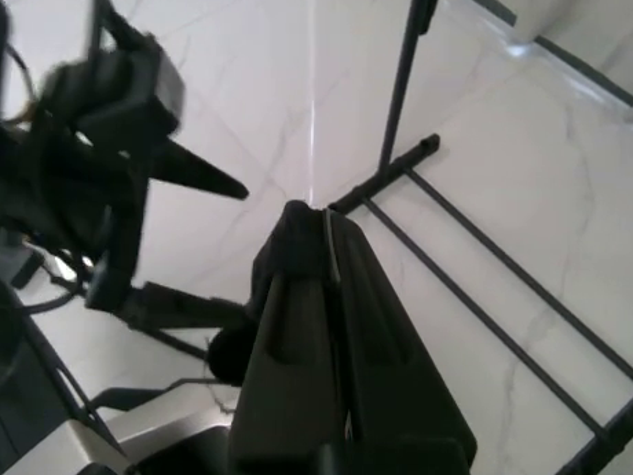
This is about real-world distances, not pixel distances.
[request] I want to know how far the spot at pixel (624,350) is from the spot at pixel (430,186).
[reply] approx 552 mm
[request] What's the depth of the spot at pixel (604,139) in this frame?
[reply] Roughly 1243 mm.
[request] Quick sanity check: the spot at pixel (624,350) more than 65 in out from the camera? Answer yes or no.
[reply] No
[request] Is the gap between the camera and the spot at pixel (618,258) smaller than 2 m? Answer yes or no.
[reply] Yes
